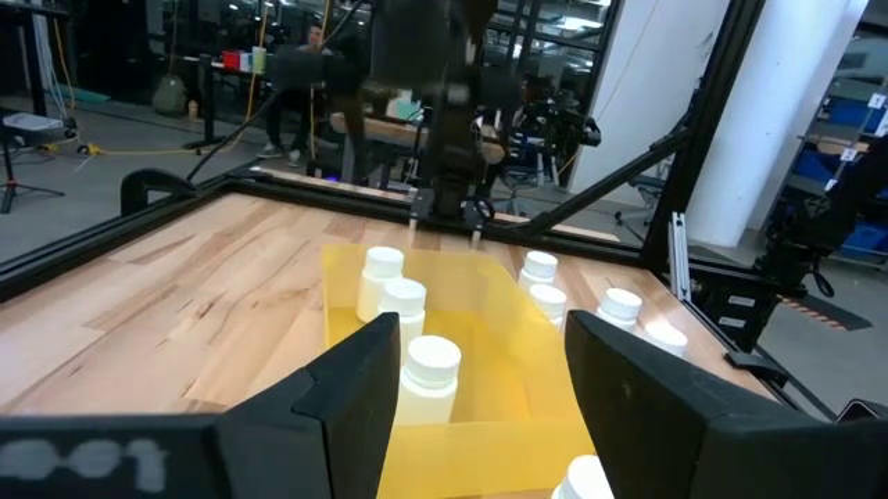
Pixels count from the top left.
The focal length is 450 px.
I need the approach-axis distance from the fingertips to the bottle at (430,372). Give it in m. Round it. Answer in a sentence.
The forward distance from the fingertips along the tool axis to the bottle at (430,372) is 0.14 meters.
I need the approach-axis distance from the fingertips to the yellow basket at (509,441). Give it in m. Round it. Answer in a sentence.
The forward distance from the fingertips along the tool axis to the yellow basket at (509,441) is 0.11 meters.
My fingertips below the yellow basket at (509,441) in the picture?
No.
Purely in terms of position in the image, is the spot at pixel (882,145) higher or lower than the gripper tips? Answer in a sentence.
The spot at pixel (882,145) is higher in the image.
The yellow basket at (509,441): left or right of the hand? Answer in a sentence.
Relative to my fingers, the yellow basket at (509,441) is on my right.
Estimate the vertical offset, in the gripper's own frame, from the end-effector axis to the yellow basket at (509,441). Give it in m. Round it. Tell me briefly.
Go 0.14 meters down.
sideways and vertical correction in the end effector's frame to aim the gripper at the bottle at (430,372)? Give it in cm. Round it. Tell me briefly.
It's 2 centimeters to the left and 11 centimeters down.
